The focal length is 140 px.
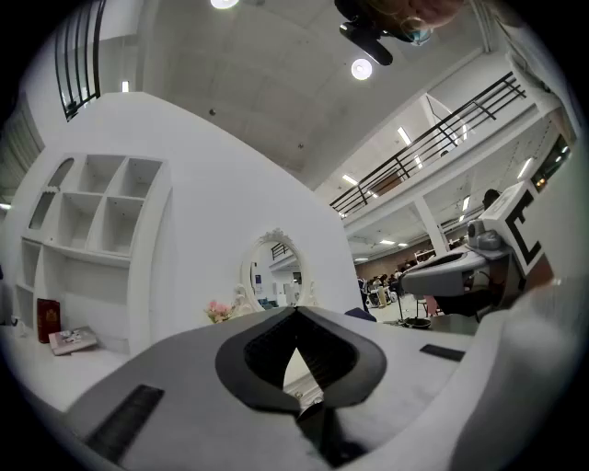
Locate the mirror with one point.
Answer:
(273, 271)

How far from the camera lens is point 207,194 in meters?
0.977

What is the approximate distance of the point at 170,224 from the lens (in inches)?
29.48

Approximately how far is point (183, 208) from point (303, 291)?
1.126m

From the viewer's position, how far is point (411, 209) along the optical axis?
315.8 cm

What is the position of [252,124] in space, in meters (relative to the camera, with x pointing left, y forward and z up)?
(1.312, 3.559, 3.451)

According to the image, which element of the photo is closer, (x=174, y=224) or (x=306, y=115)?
(x=174, y=224)

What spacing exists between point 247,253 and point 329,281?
32.69 inches

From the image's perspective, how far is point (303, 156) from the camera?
4.834 metres

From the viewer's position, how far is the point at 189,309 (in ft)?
2.098

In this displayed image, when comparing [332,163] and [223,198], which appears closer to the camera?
[223,198]

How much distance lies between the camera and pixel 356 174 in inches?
215.86

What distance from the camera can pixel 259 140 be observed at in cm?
405.6

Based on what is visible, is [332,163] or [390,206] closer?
[390,206]

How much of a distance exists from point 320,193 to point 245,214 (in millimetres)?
5518

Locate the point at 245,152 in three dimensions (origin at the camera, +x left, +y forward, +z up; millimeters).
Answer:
(567, 1405, 953)

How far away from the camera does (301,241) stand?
1.326 metres

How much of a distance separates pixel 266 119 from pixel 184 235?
4455mm
